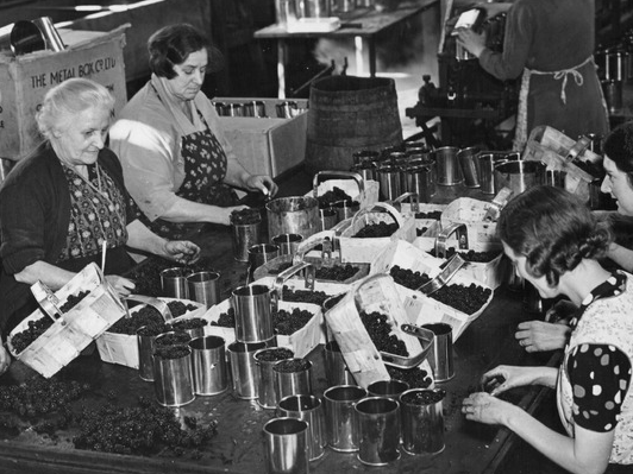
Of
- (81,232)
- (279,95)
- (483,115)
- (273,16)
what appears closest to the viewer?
(81,232)

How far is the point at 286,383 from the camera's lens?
99.6 inches

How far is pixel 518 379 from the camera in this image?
8.54 ft

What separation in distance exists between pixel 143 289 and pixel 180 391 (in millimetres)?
764

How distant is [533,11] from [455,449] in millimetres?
3582

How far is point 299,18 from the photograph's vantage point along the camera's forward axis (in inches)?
337

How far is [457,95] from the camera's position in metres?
6.53

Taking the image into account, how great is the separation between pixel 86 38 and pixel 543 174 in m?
2.31

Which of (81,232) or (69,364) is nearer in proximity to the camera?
(69,364)

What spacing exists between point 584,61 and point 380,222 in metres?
2.64

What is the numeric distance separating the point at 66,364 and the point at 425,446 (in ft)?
3.29

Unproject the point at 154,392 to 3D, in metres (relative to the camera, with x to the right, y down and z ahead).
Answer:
(-0.41, 0.40, 2.70)

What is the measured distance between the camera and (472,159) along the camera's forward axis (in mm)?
4452

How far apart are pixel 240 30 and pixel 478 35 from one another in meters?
4.19

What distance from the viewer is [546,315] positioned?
307cm

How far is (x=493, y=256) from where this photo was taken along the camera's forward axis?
3265mm

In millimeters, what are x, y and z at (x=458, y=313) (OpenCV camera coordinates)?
(381, 204, 2866)

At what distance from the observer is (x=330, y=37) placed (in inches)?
324

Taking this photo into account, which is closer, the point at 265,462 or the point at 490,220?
the point at 265,462

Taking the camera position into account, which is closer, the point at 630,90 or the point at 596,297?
the point at 596,297

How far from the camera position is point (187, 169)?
4.25 metres

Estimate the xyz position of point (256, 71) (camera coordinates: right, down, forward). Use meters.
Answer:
(-0.57, -1.57, 10.11)

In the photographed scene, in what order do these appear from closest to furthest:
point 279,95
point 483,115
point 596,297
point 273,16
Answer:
1. point 596,297
2. point 483,115
3. point 279,95
4. point 273,16
